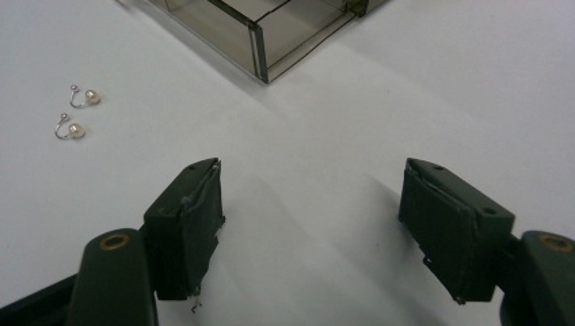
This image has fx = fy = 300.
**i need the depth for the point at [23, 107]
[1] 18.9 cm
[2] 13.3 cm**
2

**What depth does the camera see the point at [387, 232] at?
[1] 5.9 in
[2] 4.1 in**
2

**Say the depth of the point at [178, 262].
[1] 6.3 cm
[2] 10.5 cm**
1

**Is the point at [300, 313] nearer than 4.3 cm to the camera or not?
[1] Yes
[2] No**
2

